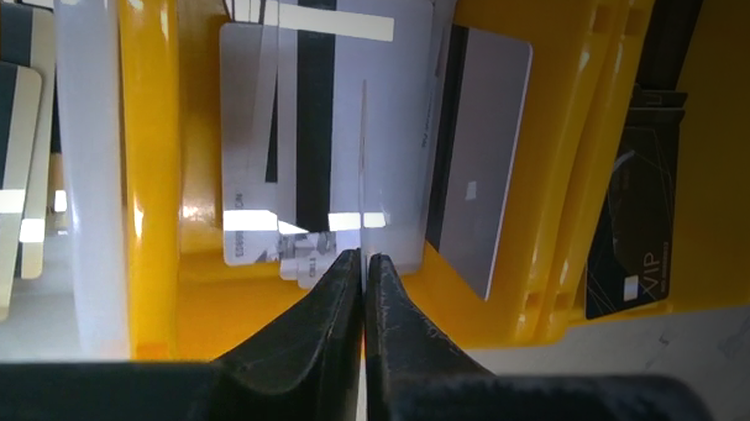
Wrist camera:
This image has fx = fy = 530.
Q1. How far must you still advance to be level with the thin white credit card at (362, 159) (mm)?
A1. 55 millimeters

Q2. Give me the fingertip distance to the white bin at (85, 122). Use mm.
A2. 77 millimeters

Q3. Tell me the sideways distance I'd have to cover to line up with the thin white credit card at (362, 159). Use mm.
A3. Left: 4 millimeters

